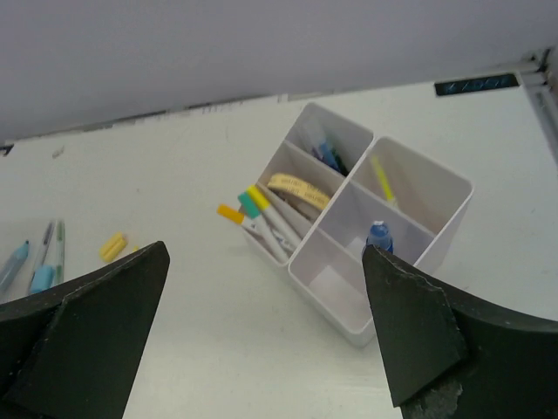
Between the spot at (259, 304) and the spot at (291, 17), the one lying at greater depth is the spot at (291, 17).
The depth at the spot at (208, 182) is 53.5cm.
The distance between the camera and the spot at (452, 52) comes out to 52.9cm.
Seen from the camera, the spot at (78, 259) lies at a depth of 51.8cm.
From the lens, the spot at (390, 306) is about 11.7cm away.
The camera sees the spot at (250, 367) at a depth of 36.8cm.
As the crow flies, the spot at (259, 304) to the spot at (208, 182) is 22.2cm.
